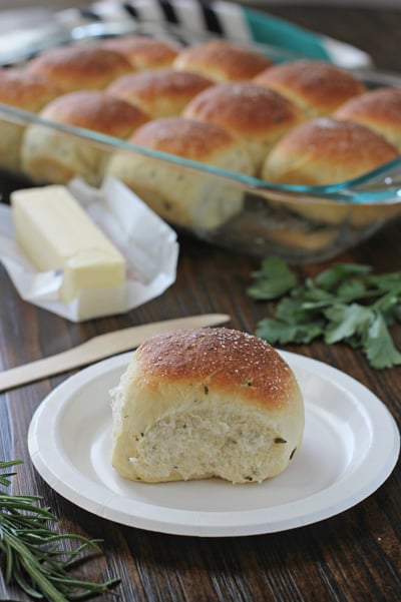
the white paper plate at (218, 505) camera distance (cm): 56
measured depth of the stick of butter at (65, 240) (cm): 75
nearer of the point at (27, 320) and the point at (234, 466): point at (234, 466)
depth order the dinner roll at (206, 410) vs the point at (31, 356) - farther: point at (31, 356)
